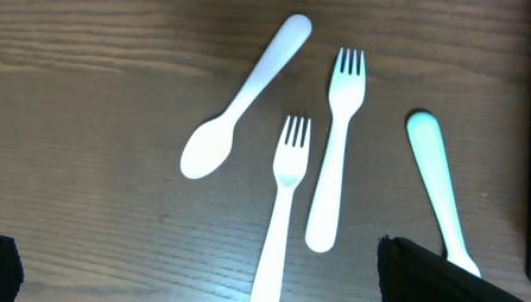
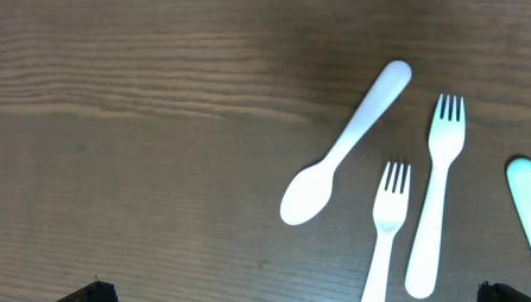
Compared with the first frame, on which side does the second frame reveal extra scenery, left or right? left
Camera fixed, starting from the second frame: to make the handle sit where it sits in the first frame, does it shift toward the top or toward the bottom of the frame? toward the top
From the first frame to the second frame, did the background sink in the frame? yes
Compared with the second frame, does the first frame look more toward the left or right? right
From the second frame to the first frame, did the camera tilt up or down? down
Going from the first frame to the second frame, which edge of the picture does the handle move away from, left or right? left
